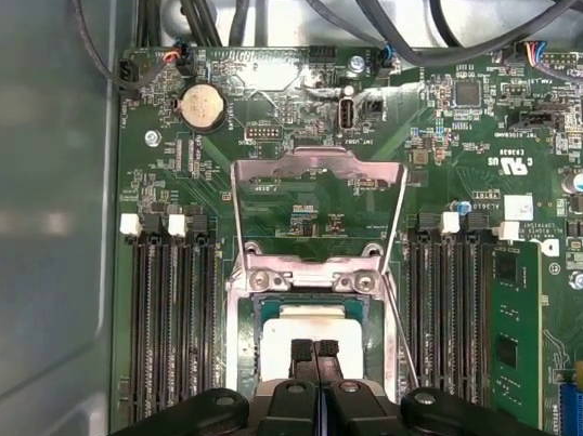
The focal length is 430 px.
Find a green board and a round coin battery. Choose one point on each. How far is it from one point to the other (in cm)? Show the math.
Green board: at (163, 179), depth ≈ 19.9 cm
Round coin battery: at (204, 105), depth ≈ 19.5 cm
Gap across the image ≈ 3.9 cm
Depth gap = 19.9 − 19.5 = 0.4 cm
Straight-line distance = √(gap across the image² + depth gap²) = √(3.9² + 0.4²) = 3.9 cm
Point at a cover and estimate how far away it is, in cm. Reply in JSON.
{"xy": [321, 158], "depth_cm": 19.6}
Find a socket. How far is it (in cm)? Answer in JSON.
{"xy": [241, 351], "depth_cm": 19.1}
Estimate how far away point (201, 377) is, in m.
0.191
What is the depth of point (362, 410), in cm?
10.0
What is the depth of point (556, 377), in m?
0.190
